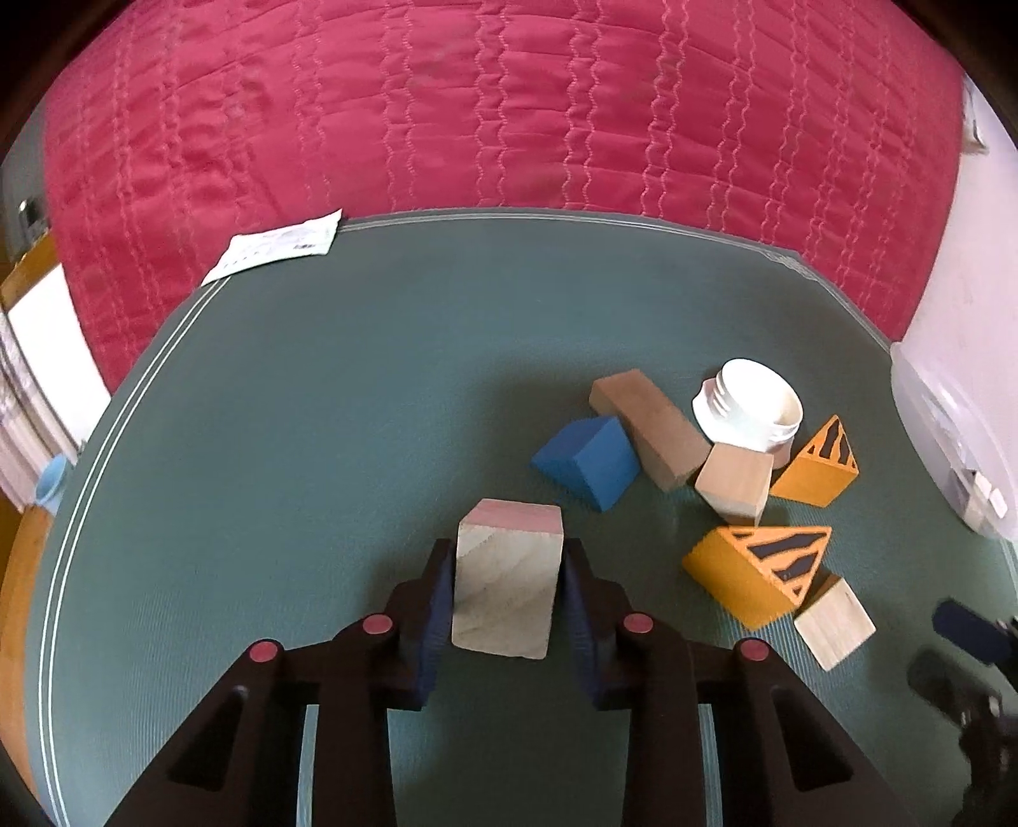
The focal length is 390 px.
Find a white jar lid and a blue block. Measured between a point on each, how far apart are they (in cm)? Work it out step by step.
White jar lid: pixel (749, 407), depth ~ 15.9 cm
Blue block: pixel (588, 460), depth ~ 14.4 cm
Difference in the image plane ~ 8.6 cm
Depth difference = 15.9 - 14.4 = 1.5 cm
Total distance = sqrt(difference in the image plane**2 + depth difference**2) = sqrt(8.6**2 + 1.5**2) = 8.7 cm
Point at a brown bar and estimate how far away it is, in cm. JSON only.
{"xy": [648, 426], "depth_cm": 15.9}
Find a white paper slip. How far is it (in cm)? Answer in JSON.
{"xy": [280, 245], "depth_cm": 31.2}
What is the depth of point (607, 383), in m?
0.17
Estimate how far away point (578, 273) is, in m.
0.28
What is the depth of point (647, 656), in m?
0.07
